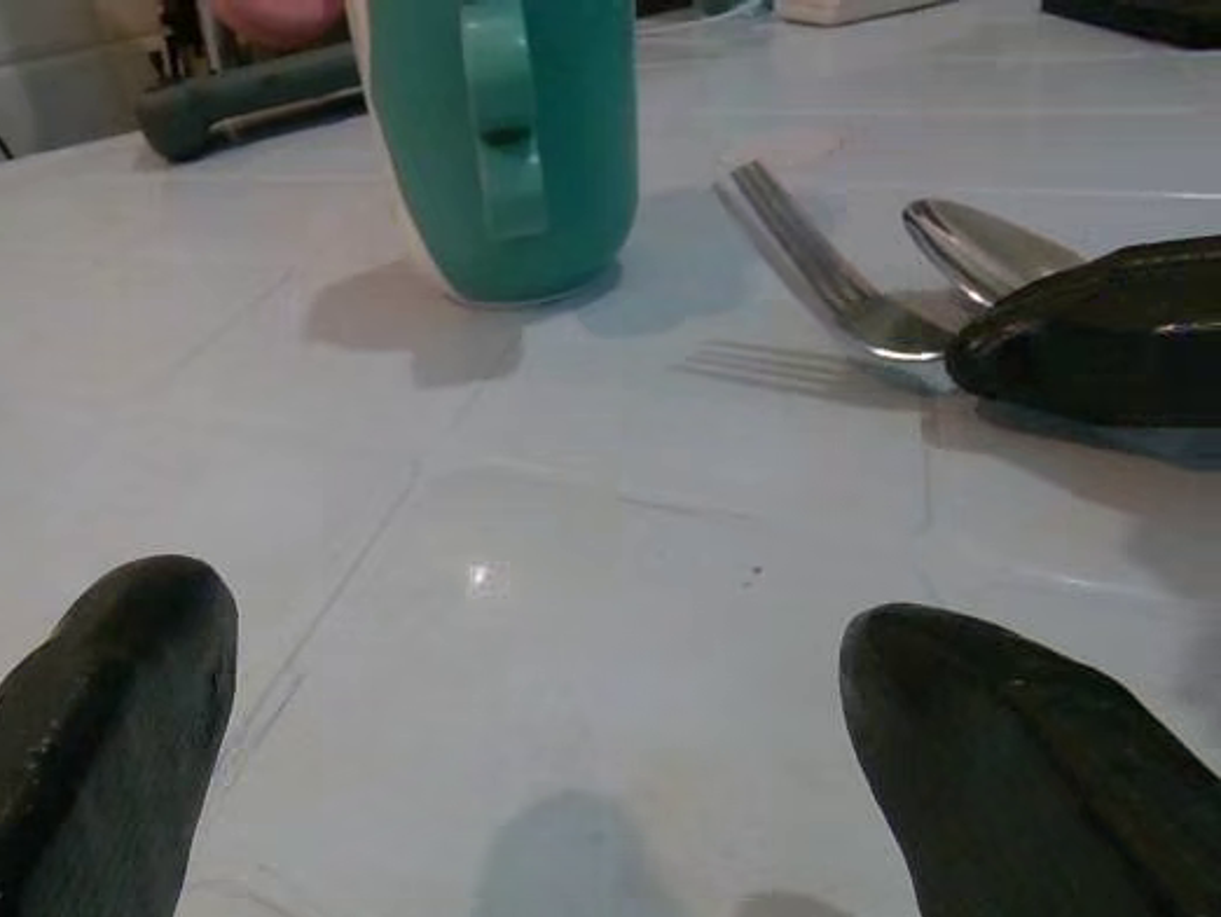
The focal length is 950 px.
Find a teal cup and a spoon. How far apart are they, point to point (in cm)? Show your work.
Teal cup: at (501, 99), depth: about 23.3 cm
Spoon: at (990, 256), depth: about 23.2 cm
Gap in the image plane: about 12.7 cm
Depth gap = 23.3 - 23.2 = 0.1 cm
Distance = sqrt(gap in the image plane^2 + depth gap^2) = sqrt(12.7^2 + 0.1^2) = 12.7 cm
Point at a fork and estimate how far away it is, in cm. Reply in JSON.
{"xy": [854, 309], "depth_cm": 25.0}
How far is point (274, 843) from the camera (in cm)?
14.4
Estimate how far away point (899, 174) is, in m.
0.341
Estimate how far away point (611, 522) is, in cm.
19.8
